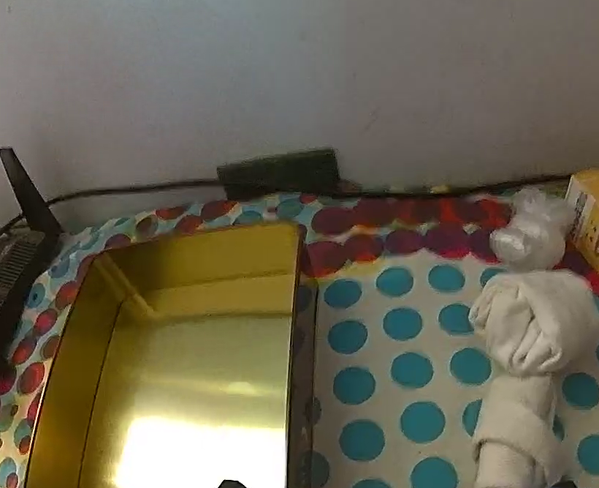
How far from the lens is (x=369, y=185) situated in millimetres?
377

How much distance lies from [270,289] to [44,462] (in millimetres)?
182

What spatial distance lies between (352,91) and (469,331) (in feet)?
0.632

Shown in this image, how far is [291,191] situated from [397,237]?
0.338 ft

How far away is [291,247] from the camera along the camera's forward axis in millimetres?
282

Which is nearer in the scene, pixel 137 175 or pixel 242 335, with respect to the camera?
pixel 242 335

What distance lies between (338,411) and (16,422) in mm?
256

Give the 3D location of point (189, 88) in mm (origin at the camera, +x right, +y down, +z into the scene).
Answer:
(-89, -124, 331)

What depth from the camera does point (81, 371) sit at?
263 millimetres

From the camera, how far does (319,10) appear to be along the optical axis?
0.279 metres

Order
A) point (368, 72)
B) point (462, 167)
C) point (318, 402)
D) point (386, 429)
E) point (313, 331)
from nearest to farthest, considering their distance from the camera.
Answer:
point (386, 429), point (318, 402), point (313, 331), point (368, 72), point (462, 167)

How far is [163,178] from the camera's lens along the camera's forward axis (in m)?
0.393

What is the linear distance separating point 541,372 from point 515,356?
1.6 cm

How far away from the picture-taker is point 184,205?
39.3cm

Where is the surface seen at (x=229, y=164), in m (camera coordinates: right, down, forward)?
(-0.061, -0.069, 0.380)

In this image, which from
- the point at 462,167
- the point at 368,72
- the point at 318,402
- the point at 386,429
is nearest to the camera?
the point at 386,429

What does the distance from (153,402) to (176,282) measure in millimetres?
89

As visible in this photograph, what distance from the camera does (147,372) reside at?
27.7cm

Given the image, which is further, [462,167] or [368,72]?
[462,167]

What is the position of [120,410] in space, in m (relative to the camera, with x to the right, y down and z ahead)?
(-0.121, 0.098, 0.261)

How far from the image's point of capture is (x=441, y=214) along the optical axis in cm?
32.5

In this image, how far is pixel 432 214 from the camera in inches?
12.87
